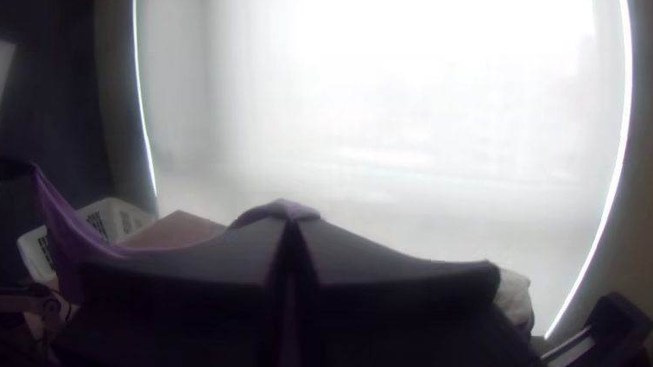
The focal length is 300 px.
Prompt: Which sits in front relative to the camera, point x=442, y=17 or point x=340, y=28? Tell me briefly.
Response: Out of point x=442, y=17 and point x=340, y=28, closest to the camera is point x=442, y=17.

Prompt: Please tell me the depth of point x=79, y=98 as seen from the camera. Tell me briefly.
Response: From the viewpoint of this photo, point x=79, y=98 is 49.8 inches away.

Prompt: What's the depth of point x=233, y=198 in this frame? Tell me briefly.
Response: Point x=233, y=198 appears at a camera distance of 43.8 inches.

Prompt: What's the distance to point x=47, y=166 from the camera position? Tell me briefly.
Response: Point x=47, y=166 has a depth from the camera of 44.4 inches.

Prompt: Give the depth of point x=367, y=201 relative to the camera. Tell me briefly.
Response: The distance from the camera to point x=367, y=201 is 35.2 inches.

Prompt: How far does the camera sit from point x=193, y=237? Tell me briefly.
Response: Point x=193, y=237 appears at a camera distance of 36.2 inches.

Prompt: Estimate how far point x=340, y=28 lies from point x=47, y=166 in the physical scene. Tell me briefly.
Response: The segment joining point x=47, y=166 and point x=340, y=28 has a length of 67.5 inches.

